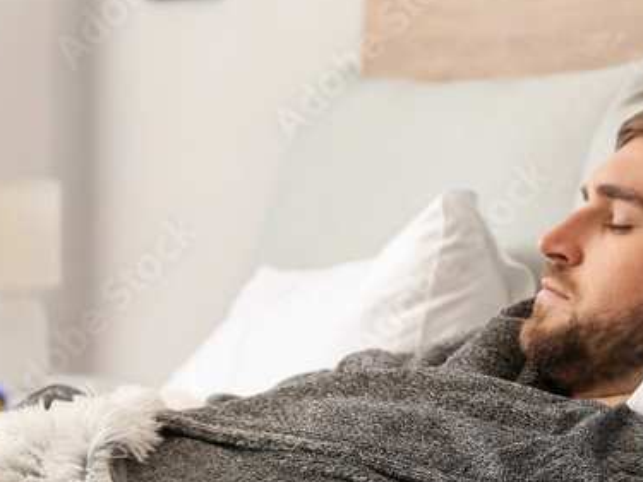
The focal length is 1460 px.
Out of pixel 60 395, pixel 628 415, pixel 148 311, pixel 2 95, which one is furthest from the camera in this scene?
pixel 2 95

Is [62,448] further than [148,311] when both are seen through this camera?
No

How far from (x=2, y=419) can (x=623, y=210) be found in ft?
1.87

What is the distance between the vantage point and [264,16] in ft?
8.60

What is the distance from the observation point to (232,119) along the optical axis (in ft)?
8.96

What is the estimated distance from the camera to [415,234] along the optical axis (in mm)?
1552

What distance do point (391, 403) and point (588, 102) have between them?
20.7 inches

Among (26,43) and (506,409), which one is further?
(26,43)

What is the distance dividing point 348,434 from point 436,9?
3.30ft

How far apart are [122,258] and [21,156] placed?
0.66m

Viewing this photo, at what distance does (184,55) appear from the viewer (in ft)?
9.65

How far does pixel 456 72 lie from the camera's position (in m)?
1.98

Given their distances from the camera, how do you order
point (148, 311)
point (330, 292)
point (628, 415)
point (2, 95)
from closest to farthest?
point (628, 415)
point (330, 292)
point (148, 311)
point (2, 95)

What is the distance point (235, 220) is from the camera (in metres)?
2.73

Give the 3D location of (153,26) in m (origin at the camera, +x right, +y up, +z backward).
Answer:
(-0.36, 0.45, -3.10)

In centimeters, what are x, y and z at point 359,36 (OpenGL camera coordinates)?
(6, 32, -233)

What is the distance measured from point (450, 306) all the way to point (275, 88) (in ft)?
3.73

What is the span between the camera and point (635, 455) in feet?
3.53

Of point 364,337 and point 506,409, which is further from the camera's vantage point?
point 364,337

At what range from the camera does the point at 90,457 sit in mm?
1156

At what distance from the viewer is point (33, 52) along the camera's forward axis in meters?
3.77

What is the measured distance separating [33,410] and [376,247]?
2.19 ft

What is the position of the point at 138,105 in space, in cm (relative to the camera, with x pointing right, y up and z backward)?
(-40, 29, -319)
